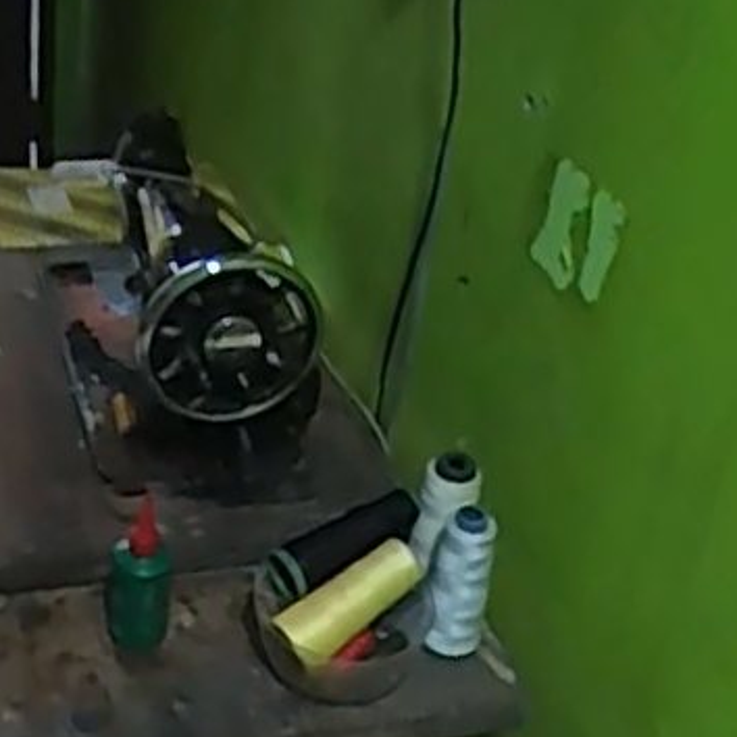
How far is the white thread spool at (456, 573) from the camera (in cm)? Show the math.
Edges: (468, 506), (449, 658)
Physical size ~ 10.7 cm
Size in the image = sqrt((468 - 449)**2 + (658 - 506)**2) = 153 px
Focal length ~ 1300 px
Depth = focal length * physical size / size in the image = 1300 * 10.7 / 153 = 90.9 cm
